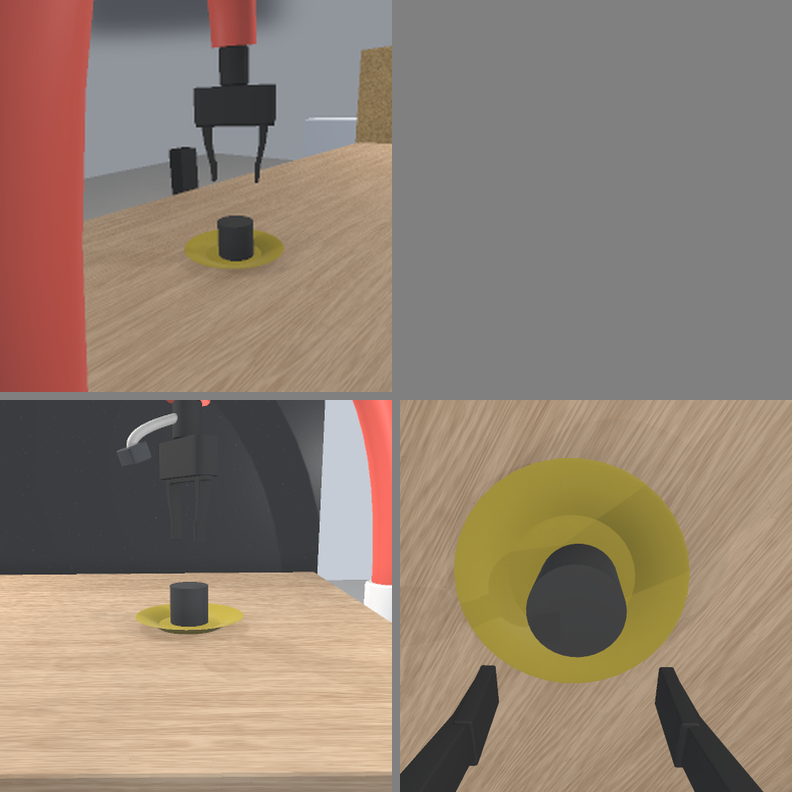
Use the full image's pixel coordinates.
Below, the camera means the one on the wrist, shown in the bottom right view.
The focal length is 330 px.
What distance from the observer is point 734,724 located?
0.995 ft

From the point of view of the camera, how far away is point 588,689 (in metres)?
0.287

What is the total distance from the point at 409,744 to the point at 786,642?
1.143 feet

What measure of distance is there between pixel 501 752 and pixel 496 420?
0.284m

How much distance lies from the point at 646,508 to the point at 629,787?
27.0 cm

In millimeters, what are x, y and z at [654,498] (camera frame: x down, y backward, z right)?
(-64, -216, 38)

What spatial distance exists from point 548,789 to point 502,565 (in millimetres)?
235

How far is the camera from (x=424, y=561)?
0.798ft

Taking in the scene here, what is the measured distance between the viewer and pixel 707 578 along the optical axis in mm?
254

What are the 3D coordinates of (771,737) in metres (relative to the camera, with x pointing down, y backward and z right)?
(0.129, -0.309, 0.160)

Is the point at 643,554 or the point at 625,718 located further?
the point at 625,718

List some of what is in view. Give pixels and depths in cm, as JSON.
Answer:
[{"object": "cylinder", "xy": [576, 602], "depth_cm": 19.1}, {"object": "plate", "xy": [550, 523], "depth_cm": 23.2}]

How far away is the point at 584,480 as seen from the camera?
0.214 m

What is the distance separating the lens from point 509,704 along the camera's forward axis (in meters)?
0.290

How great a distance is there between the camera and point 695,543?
244 millimetres

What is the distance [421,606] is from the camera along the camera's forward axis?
25.6 cm

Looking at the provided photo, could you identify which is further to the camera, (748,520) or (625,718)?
(625,718)
